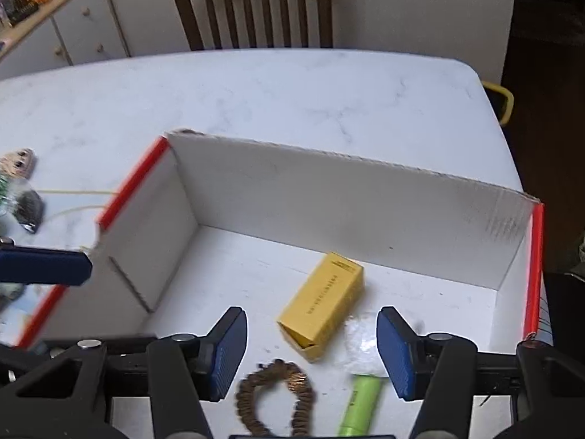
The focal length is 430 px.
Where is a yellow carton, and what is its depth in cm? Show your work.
Position in the image: (322, 304)
Endpoints: (293, 347), (350, 260)
Size in the image = √((350 − 293)² + (347 − 260)²) = 104 px
Real size ≈ 7.5 cm
Depth = focal length × real size / size in the image = 430 × 7.5 / 104 = 31.0 cm
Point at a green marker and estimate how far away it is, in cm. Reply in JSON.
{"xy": [360, 406], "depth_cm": 26.0}
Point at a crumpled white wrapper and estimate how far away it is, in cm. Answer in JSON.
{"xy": [362, 343], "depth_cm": 28.7}
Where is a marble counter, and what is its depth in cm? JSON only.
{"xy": [225, 91], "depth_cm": 53.8}
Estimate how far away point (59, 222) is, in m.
0.417
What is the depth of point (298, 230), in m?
0.347
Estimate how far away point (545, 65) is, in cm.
186.5
